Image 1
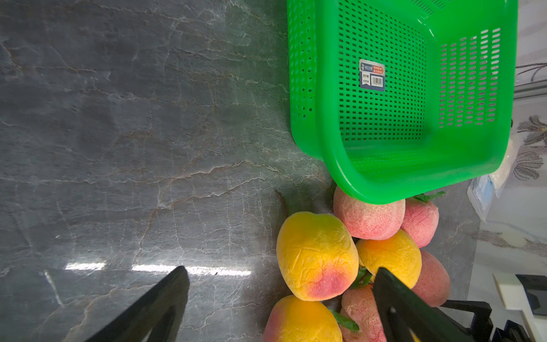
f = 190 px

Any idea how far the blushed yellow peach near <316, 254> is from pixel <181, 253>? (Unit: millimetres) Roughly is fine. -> 118
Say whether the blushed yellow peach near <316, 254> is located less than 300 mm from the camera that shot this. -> Yes.
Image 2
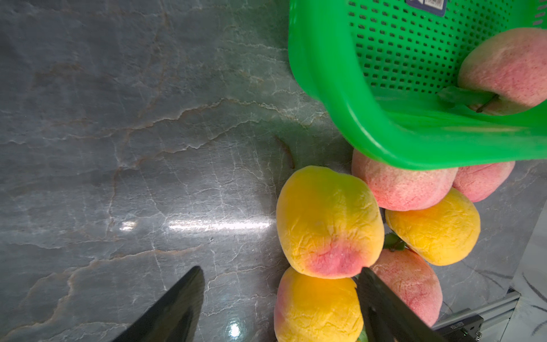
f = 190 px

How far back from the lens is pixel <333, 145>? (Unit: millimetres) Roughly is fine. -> 181
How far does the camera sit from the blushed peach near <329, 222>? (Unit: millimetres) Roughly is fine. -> 115
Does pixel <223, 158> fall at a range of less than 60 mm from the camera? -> No.
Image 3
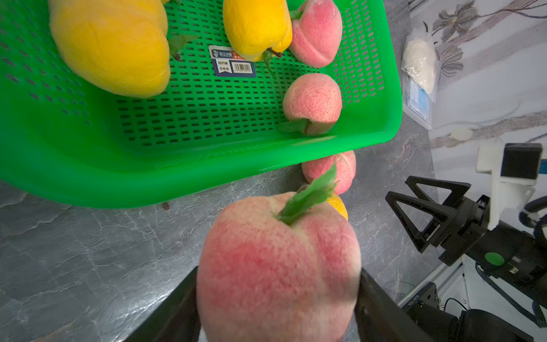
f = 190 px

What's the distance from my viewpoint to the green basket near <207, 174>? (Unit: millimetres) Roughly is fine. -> 119
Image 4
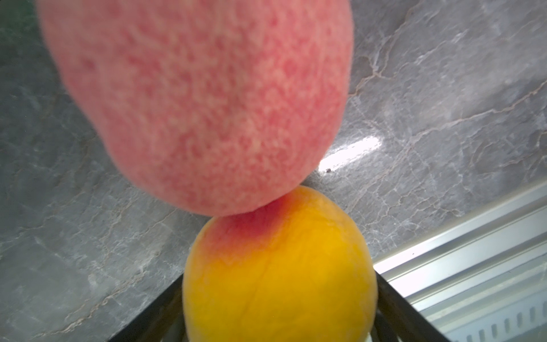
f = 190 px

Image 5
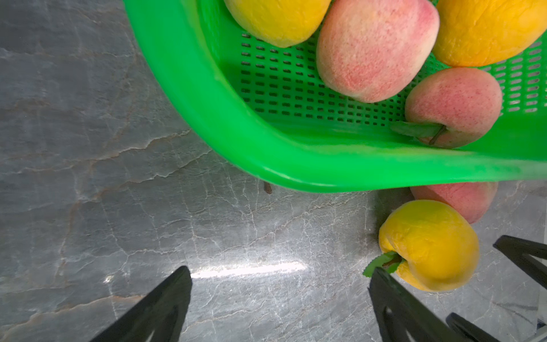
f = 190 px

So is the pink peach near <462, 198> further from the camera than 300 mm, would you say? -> No.
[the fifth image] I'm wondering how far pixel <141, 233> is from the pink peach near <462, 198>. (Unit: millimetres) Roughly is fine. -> 269
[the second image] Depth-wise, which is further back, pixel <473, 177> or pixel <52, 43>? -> pixel <473, 177>
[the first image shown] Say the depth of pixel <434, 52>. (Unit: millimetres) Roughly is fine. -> 341
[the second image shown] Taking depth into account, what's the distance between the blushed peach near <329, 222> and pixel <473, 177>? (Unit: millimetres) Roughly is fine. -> 173
